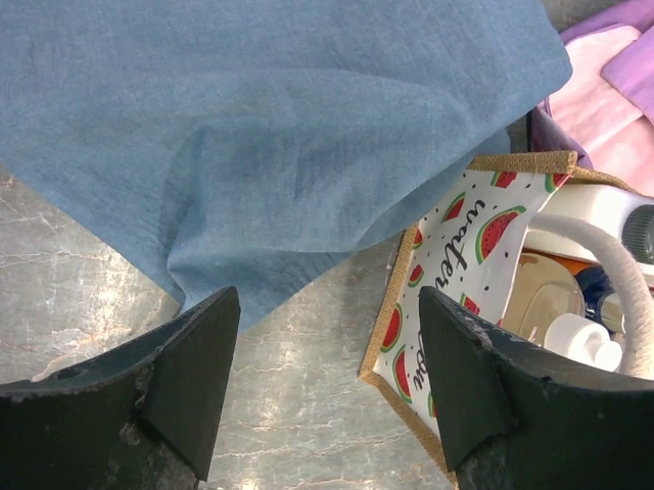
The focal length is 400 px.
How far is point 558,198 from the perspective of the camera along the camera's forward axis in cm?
25.5

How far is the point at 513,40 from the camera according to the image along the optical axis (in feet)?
0.93

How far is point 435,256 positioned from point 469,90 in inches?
5.07

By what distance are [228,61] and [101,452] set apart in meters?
0.31

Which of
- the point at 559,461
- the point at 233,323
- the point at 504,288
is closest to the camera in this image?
the point at 559,461

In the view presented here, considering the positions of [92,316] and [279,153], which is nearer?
[279,153]

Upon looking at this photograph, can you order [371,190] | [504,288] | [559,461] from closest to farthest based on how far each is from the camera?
[559,461] < [504,288] < [371,190]

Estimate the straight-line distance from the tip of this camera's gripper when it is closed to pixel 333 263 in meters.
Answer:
0.21

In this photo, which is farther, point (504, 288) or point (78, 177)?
point (78, 177)

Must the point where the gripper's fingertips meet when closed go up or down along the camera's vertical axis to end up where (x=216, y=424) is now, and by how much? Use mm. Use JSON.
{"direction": "down", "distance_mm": 34}

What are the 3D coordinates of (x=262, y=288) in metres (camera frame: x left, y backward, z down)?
(0.058, -0.326, 0.036)

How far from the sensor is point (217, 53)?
308 mm

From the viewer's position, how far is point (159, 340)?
94 mm

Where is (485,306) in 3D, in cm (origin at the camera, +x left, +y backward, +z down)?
(-9.7, -25.3, 4.0)

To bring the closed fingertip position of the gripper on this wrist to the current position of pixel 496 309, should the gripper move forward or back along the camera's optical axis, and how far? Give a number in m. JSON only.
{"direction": "forward", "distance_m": 0.094}

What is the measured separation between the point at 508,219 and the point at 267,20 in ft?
0.78

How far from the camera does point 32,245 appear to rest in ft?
0.95

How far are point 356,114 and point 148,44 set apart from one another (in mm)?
165

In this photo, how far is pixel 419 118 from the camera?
0.26 metres

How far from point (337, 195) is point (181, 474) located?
0.21m

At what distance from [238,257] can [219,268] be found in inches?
0.76

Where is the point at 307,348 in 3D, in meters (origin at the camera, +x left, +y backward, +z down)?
(0.024, -0.366, 0.095)

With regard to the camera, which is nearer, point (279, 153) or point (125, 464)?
point (125, 464)

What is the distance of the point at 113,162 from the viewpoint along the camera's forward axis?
29.7 cm

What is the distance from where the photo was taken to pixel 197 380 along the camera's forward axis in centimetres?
10.2

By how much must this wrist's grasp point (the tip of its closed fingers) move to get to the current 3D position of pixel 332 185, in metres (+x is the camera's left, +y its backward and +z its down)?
(-0.002, -0.121, -0.059)

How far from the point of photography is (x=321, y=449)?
1.261 feet
